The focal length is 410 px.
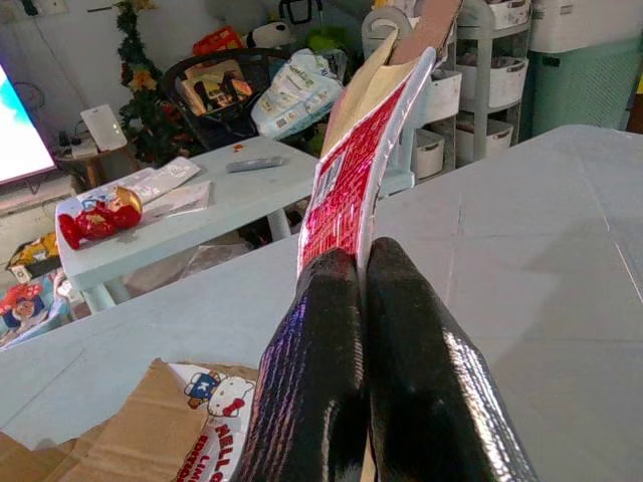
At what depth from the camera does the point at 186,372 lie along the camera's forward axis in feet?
0.758

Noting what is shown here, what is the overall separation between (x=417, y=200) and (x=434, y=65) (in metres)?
0.277

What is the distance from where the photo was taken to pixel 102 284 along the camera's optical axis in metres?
0.919

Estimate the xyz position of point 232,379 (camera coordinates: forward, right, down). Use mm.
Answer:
(224, -46, 79)

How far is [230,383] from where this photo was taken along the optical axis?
222mm

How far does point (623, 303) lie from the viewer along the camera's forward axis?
0.241 meters

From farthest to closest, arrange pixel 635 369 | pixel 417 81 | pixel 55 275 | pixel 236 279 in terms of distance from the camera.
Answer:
pixel 55 275, pixel 236 279, pixel 635 369, pixel 417 81

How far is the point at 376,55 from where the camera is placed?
166 mm

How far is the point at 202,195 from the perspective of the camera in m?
1.091

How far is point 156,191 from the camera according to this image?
1.143 m

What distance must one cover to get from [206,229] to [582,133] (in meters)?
0.762

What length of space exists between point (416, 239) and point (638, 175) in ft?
0.741

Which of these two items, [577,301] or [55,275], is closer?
[577,301]

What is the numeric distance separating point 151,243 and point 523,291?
83.5 centimetres

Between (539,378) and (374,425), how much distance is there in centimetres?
17.7

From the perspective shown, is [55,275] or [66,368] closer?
[66,368]

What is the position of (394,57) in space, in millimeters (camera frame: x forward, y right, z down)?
(153, 29, -65)

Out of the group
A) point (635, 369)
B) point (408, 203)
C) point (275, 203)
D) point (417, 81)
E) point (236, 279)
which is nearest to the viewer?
point (417, 81)

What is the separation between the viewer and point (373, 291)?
0.246 feet

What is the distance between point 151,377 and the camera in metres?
0.225

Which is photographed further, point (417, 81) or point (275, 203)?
point (275, 203)

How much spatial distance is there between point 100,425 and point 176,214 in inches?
34.35

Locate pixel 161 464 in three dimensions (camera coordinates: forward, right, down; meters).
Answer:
(0.177, -0.067, 0.099)
